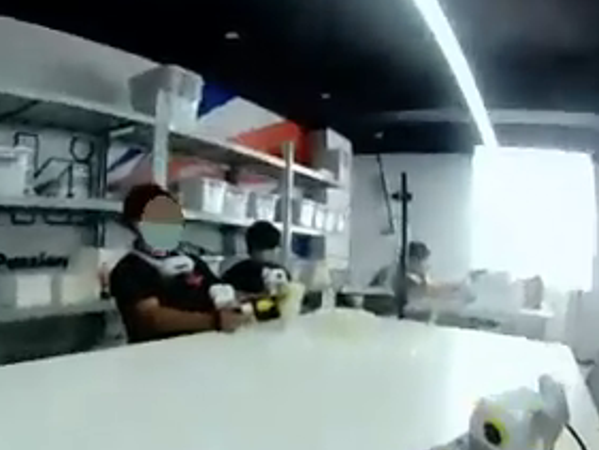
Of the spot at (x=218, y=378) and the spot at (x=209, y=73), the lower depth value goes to the spot at (x=218, y=378).
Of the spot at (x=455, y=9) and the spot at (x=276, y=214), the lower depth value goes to the spot at (x=455, y=9).
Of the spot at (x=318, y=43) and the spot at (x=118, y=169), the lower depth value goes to the spot at (x=118, y=169).
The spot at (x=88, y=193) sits 2.9 m from the camera.
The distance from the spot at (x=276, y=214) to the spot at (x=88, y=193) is 1.6 m.
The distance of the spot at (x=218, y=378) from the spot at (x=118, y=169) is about 2.5 m.
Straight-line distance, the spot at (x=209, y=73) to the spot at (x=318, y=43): 1.1 m.
